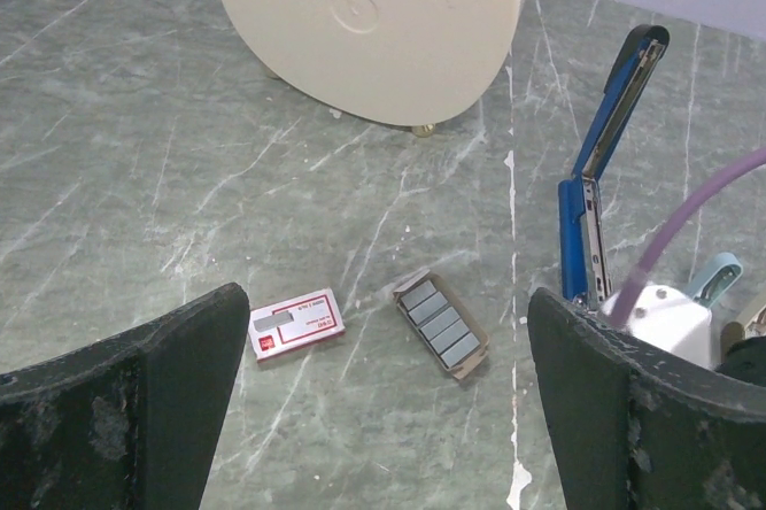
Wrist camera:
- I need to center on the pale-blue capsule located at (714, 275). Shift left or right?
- right
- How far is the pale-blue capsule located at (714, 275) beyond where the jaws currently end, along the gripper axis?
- about 16.5cm
